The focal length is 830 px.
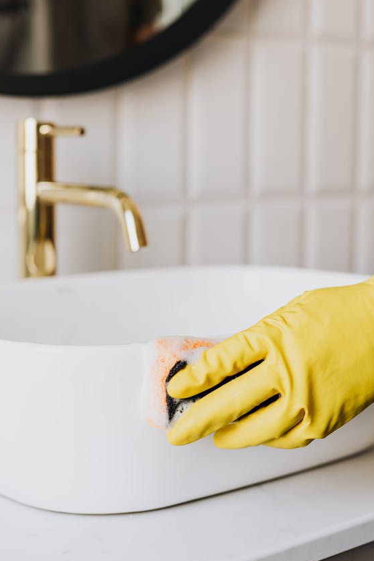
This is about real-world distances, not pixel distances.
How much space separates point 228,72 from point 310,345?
0.69m

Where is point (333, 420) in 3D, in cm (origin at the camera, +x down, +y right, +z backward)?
(8, 9, -49)

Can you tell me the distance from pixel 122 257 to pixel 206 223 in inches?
5.3

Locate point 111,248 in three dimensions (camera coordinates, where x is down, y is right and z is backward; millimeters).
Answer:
(-40, -93, -1030)

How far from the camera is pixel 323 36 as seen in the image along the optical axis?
119 centimetres

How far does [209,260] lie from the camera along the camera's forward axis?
1.12 m

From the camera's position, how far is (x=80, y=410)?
47 cm

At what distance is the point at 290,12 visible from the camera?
1.15 meters

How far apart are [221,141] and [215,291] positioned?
0.28 metres

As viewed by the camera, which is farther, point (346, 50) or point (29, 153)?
point (346, 50)

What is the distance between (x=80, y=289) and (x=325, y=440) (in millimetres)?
343

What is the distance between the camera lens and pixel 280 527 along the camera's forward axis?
51 centimetres

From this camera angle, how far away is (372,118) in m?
1.25

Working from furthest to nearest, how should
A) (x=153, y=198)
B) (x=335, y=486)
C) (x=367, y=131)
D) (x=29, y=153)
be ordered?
1. (x=367, y=131)
2. (x=153, y=198)
3. (x=29, y=153)
4. (x=335, y=486)

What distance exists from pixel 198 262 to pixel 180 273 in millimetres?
195

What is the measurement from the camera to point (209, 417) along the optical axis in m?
0.46

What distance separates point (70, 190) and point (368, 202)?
0.57 meters

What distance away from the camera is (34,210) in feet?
2.86

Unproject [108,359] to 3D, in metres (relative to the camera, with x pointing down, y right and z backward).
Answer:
(0.04, -0.04, -0.47)

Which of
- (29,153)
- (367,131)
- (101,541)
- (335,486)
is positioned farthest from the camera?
(367,131)

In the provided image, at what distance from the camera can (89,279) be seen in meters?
0.84

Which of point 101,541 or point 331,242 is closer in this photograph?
point 101,541

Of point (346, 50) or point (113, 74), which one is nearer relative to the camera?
point (113, 74)
